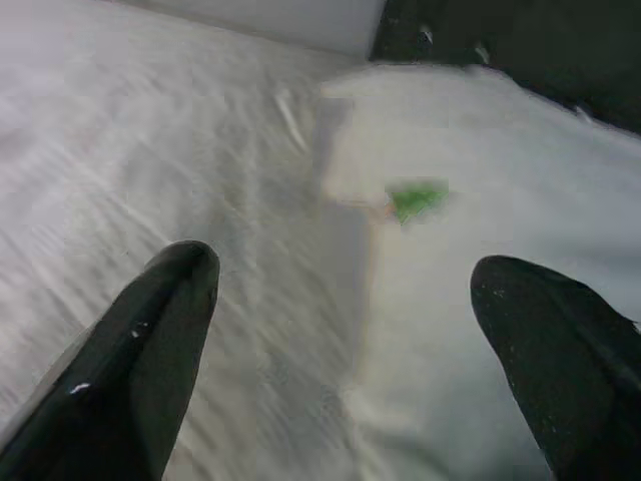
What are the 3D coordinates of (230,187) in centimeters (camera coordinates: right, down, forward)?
(-10.8, -6.1, 46.7)

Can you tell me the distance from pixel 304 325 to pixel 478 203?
0.518 ft

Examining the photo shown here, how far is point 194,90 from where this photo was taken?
27.71 inches

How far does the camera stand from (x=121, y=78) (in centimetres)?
66.3

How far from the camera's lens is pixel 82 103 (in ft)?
1.794

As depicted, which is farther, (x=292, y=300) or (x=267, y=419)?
(x=292, y=300)

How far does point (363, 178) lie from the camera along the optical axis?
13.60 inches

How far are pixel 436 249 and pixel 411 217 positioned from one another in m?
0.036

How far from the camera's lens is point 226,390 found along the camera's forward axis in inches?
10.13

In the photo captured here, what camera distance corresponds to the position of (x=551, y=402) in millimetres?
73

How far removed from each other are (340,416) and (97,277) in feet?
0.666

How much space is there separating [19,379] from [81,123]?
37.2cm

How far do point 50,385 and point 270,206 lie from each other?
405 millimetres

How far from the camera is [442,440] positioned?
0.686 feet

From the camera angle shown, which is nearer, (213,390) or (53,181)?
(213,390)

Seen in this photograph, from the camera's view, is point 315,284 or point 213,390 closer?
point 213,390

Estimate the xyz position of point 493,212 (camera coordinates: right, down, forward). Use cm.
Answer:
(10.4, -1.7, 25.2)

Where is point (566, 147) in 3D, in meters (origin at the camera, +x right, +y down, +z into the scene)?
(0.180, -0.070, 0.305)

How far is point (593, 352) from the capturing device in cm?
6.3

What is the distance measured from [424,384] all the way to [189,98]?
614mm

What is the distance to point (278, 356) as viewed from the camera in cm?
29.0

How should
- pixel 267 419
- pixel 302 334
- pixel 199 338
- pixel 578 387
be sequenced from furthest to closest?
pixel 302 334, pixel 267 419, pixel 199 338, pixel 578 387

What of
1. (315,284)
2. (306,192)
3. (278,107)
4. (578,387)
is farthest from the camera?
(278,107)
